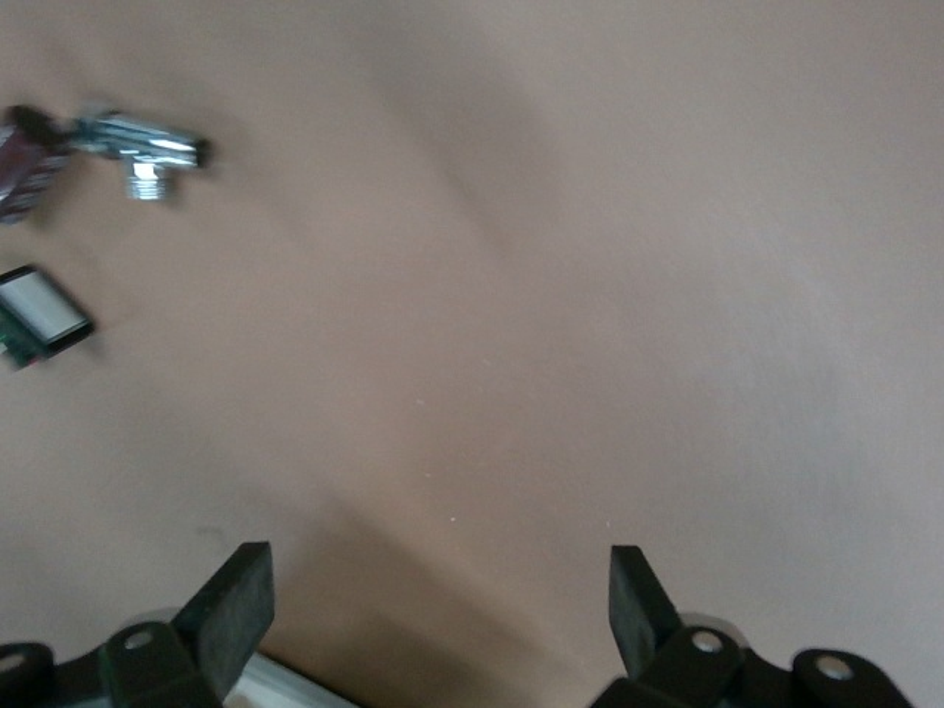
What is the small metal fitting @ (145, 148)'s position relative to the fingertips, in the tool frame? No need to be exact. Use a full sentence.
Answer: The move that takes the tool tip to the small metal fitting @ (145, 148), in its own frame, is 15 cm to the left, 15 cm up and 12 cm forward.
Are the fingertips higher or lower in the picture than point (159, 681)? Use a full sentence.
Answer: The fingertips are higher in the picture.
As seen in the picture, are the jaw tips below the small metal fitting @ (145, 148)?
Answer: Yes.
